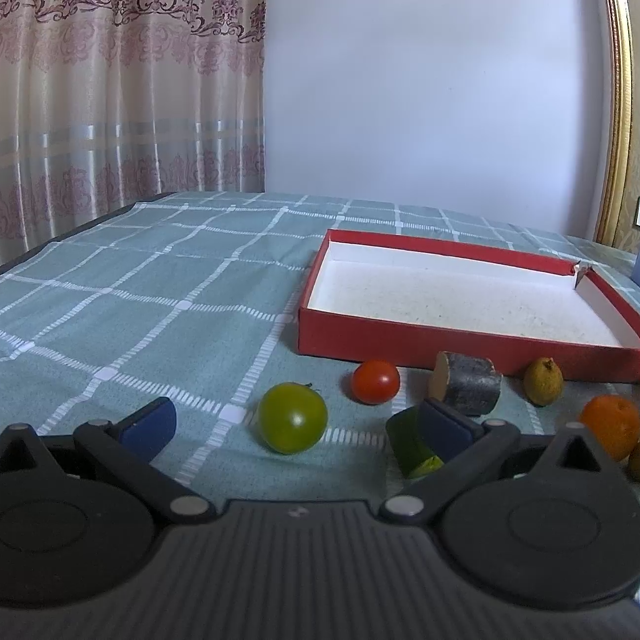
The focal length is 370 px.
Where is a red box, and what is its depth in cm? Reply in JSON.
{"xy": [401, 301], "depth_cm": 31.0}
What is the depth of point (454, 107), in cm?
94.5
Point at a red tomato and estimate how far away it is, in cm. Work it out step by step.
Location: (374, 381)
Opposite edges: (351, 382), (400, 382)
Span in the image = 400 - 351 = 49 px
Actual span: about 2.8 cm
Depth = focal length * actual span / span in the image = 370 * 2.8 / 49 = 21.1 cm
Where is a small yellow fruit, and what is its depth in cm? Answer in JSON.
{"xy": [544, 381], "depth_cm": 18.6}
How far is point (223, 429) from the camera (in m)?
0.178
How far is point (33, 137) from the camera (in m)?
0.642
